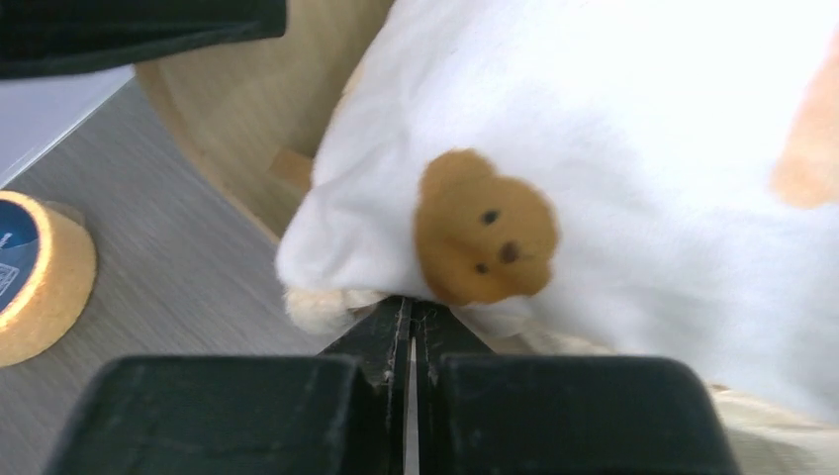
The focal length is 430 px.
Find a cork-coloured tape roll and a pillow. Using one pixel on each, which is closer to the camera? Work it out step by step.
Cork-coloured tape roll: pixel (47, 252), depth: about 25.4 cm
Pillow: pixel (575, 173), depth: about 9.2 cm
Compare the depths: 9.2 < 25.4
Closer: pillow
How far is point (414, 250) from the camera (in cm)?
10.5
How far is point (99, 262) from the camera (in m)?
0.29
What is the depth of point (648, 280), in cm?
9.3
